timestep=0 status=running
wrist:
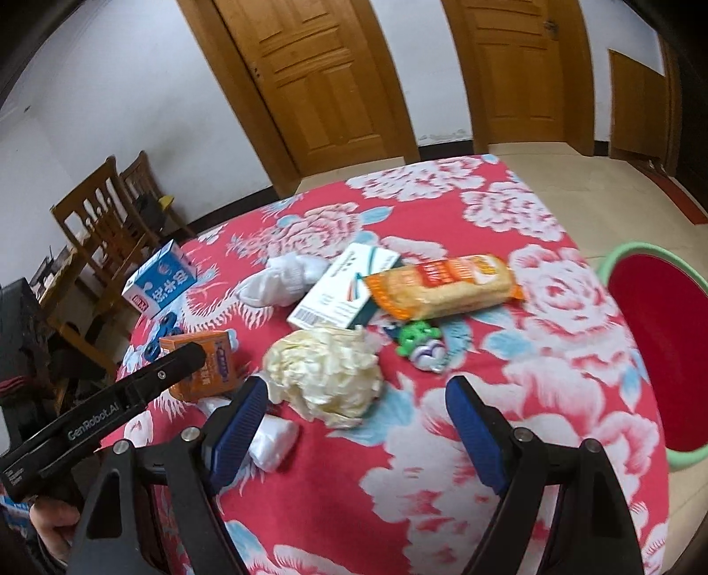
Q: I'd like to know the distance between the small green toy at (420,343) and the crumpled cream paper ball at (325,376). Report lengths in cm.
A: 5.9 cm
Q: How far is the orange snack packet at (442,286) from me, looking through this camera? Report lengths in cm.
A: 15.9 cm
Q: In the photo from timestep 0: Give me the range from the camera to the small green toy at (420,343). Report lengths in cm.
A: 15.4 cm
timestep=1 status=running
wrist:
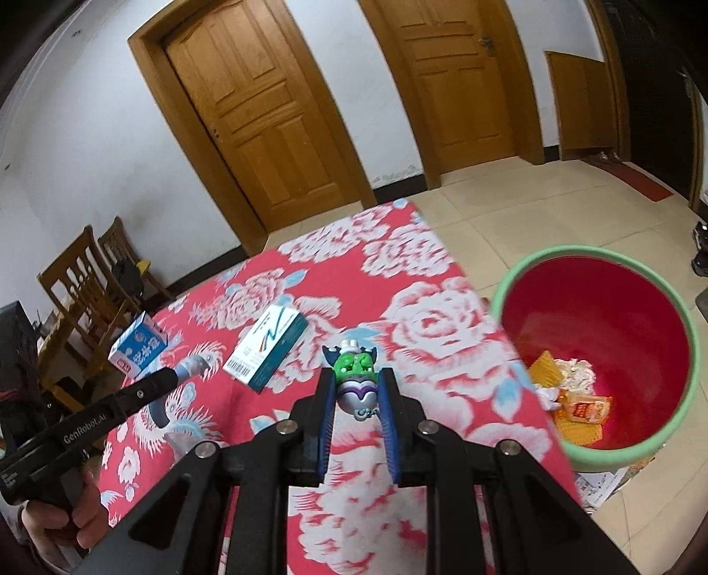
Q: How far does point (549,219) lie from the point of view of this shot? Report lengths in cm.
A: 104.2 cm
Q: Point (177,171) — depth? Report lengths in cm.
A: 135.9 cm
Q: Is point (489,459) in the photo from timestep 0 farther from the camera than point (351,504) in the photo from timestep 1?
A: No
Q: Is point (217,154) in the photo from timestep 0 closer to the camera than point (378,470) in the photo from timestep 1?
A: No
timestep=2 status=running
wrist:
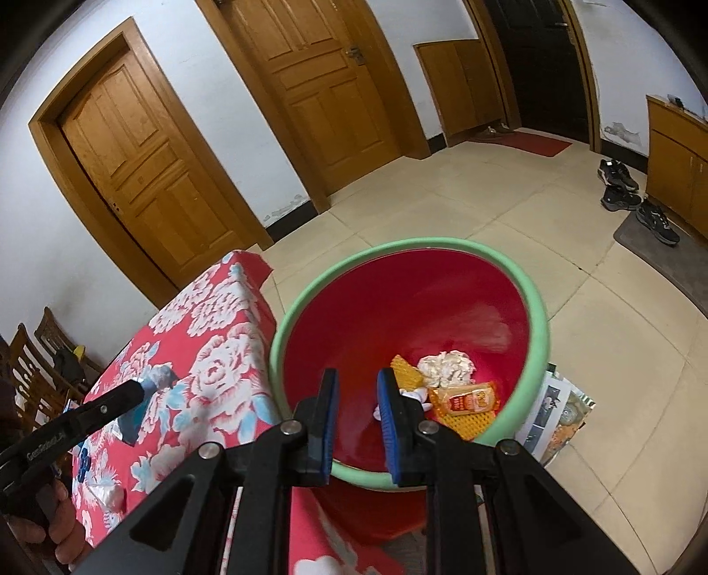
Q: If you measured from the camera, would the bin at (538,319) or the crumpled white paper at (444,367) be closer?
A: The bin
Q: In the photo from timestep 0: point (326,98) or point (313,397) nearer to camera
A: Point (313,397)
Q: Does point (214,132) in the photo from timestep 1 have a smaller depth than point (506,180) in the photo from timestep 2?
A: No
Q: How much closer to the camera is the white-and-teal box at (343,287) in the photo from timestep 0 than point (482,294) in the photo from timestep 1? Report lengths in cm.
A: 71.3 cm
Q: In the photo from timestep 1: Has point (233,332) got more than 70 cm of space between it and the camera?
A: No
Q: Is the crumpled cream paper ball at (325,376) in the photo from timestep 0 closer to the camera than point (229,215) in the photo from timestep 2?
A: Yes
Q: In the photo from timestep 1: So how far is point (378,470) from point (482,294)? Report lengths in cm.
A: 89.8 cm
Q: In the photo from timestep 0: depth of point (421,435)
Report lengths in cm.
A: 13.7 cm
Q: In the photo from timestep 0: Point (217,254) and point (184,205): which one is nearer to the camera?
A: Point (217,254)
